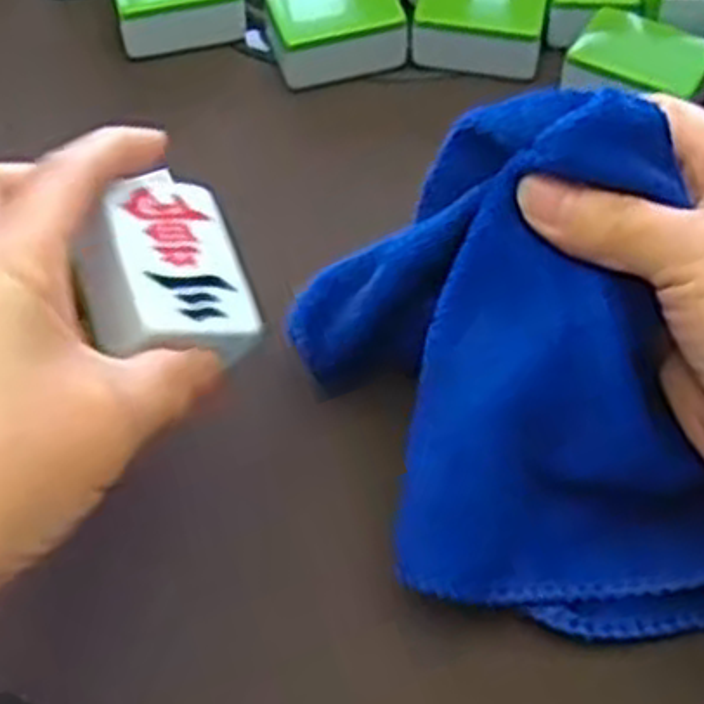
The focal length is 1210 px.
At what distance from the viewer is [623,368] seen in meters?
0.333

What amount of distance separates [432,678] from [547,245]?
0.442 feet

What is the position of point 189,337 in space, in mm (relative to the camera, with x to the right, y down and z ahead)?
(-42, -4, 316)

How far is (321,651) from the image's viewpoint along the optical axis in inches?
14.66

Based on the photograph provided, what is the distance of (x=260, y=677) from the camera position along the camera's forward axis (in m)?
0.367

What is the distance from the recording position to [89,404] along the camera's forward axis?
0.272 meters

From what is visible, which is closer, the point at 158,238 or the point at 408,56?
the point at 158,238

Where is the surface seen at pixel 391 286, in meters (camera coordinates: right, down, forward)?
(0.012, -0.021, 0.385)

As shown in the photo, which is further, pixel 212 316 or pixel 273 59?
pixel 273 59

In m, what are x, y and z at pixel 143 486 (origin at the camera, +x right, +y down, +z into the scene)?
(-0.065, 0.041, 0.377)

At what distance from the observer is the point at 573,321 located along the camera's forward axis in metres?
0.339

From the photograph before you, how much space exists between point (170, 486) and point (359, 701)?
8.7 centimetres

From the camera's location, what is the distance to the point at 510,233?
13.62 inches

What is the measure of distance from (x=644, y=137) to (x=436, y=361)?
3.38 inches

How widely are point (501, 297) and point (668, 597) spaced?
100mm

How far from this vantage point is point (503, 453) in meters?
0.344

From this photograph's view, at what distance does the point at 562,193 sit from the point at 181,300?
111mm

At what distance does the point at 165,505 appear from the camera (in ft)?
1.240

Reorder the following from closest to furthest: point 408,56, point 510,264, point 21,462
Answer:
point 21,462 → point 510,264 → point 408,56

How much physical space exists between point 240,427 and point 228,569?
0.045m

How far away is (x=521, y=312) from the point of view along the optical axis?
34.4cm

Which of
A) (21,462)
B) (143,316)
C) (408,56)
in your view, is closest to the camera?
(21,462)

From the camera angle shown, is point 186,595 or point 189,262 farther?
point 186,595
